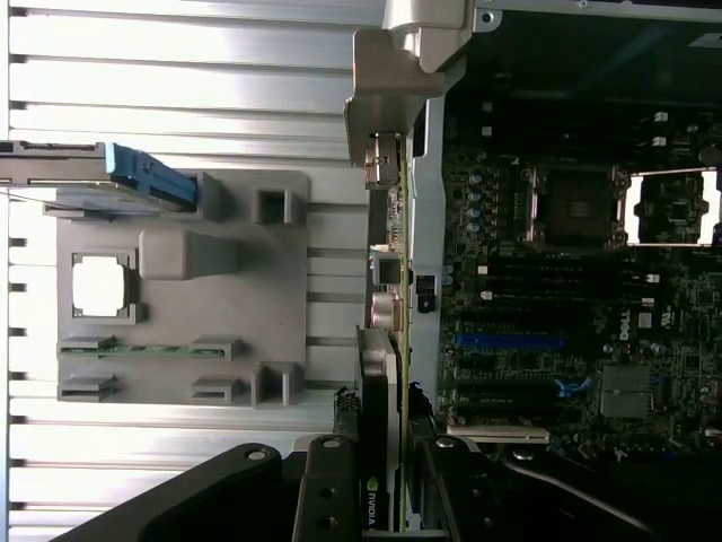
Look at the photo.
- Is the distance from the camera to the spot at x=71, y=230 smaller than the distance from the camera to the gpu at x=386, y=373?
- no
